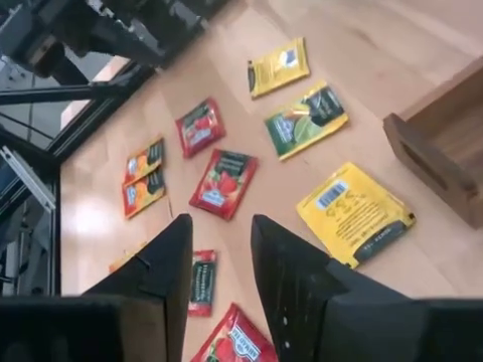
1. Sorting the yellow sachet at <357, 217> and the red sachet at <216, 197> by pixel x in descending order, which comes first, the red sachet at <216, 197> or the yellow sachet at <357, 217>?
The yellow sachet.
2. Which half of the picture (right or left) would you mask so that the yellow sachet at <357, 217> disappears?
Right.
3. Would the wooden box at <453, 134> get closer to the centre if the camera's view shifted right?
Yes.
